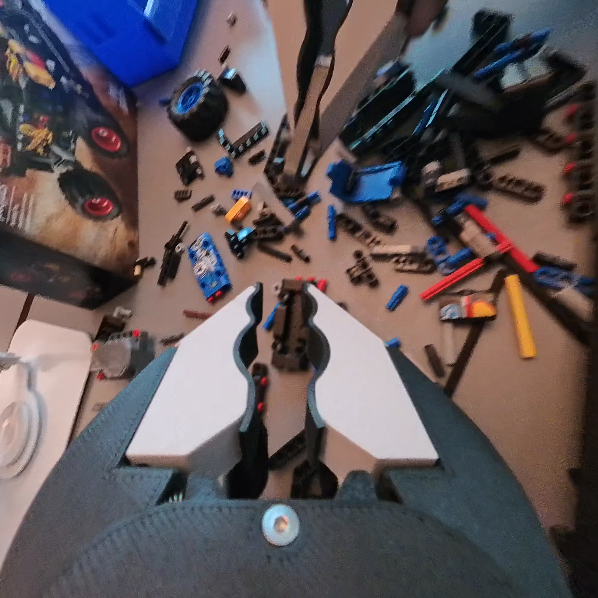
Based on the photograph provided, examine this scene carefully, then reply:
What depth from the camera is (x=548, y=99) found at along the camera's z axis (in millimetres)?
172

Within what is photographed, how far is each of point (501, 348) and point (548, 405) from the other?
0.029 meters

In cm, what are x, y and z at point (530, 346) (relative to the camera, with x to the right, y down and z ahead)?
(10.3, 2.2, 13.8)

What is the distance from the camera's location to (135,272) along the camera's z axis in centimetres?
27.1

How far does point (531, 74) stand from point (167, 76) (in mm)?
362

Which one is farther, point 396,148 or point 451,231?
point 396,148

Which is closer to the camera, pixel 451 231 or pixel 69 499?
pixel 69 499

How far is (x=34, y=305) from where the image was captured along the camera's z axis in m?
0.344

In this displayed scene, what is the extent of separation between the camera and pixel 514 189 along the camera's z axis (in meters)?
0.162

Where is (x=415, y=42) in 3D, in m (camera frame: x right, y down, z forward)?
(0.079, -0.175, 0.223)

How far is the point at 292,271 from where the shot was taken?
8.16 inches

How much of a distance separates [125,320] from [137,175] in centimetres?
16.4

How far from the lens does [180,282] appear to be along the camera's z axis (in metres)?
0.250

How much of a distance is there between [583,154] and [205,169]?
0.259 m

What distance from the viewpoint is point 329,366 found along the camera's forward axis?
0.085 meters

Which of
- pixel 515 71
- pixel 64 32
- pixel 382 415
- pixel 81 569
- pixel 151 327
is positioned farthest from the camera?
pixel 64 32

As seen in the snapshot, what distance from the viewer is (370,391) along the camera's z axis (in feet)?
0.256
